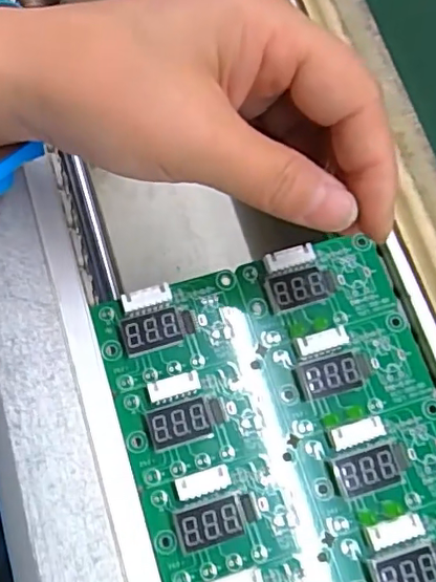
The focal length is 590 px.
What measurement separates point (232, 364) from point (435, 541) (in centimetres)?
9.9

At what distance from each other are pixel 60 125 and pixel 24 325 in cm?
8.1

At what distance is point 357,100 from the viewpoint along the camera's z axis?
0.175m

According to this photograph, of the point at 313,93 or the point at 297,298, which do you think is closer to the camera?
the point at 313,93

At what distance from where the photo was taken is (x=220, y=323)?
245 millimetres

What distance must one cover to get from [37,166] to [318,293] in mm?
130

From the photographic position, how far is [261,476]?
230 mm

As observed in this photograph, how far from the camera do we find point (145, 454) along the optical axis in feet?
0.742

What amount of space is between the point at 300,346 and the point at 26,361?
0.352 ft

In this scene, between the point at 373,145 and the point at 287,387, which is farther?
the point at 287,387

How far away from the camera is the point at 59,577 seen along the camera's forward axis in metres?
0.200

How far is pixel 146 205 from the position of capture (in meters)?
0.369

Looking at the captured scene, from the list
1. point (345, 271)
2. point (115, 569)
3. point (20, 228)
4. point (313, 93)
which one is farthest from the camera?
point (345, 271)

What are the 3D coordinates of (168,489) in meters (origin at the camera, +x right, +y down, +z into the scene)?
(-0.020, 0.074, 0.223)

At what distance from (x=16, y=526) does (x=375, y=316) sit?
0.163 meters

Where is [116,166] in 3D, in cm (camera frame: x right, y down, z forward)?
(-3.3, -4.0, 18.4)

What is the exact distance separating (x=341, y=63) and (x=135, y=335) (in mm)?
122

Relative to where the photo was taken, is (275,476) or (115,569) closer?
(115,569)

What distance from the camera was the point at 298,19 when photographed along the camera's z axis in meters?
0.167

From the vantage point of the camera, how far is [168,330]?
232 millimetres

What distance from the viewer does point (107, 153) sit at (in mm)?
181

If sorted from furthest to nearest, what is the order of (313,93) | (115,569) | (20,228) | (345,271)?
(345,271), (20,228), (115,569), (313,93)

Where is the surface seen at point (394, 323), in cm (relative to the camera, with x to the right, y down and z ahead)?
(7.1, 1.3, 25.5)
